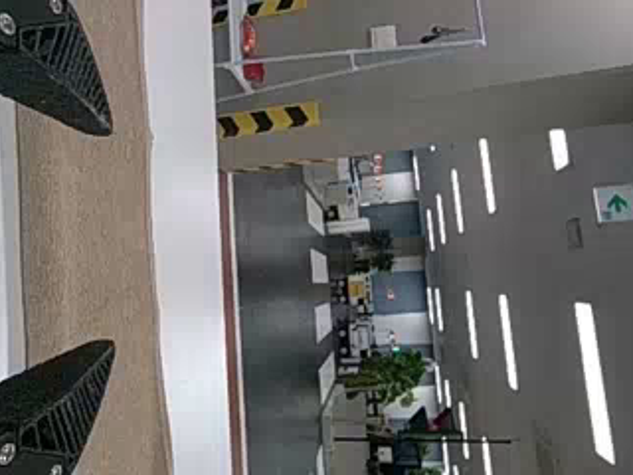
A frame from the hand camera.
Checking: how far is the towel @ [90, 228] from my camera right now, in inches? 12.9 in
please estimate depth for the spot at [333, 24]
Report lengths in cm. 225.4 cm
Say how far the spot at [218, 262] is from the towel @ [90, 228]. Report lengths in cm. 30.4 cm
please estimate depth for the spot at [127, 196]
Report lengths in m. 0.385 m
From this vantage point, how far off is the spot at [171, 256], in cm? 48.6 cm
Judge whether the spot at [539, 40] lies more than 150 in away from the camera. no
